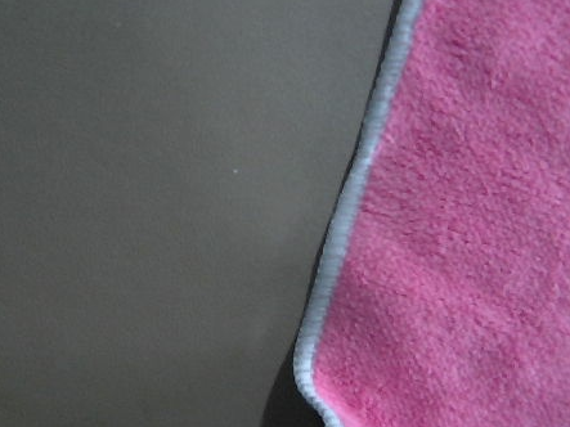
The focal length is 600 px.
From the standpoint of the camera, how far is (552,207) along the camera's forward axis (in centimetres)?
18.2

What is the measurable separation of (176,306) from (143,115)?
5.6 cm

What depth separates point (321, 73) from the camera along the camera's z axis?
0.581 ft

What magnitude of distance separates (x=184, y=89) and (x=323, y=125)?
0.042 metres

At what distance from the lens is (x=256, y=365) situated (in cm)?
17.5

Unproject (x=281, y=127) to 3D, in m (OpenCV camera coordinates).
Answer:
(-0.001, -0.025, 0.176)

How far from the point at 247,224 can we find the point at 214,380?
0.153ft

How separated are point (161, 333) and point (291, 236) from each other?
0.156 feet

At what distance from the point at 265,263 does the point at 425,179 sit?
2.10 inches

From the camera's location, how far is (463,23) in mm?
181

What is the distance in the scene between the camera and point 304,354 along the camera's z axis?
176 mm

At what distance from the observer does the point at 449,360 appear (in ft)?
0.594

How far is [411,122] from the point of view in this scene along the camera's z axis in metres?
0.180

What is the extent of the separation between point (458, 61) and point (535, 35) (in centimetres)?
2.5

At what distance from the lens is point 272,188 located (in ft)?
0.575

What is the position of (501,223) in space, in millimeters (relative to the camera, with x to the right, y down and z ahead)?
(64, 3, 181)

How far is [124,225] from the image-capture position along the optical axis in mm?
171

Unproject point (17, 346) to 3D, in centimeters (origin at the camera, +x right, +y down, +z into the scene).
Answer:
(-7.7, 3.8, 16.7)
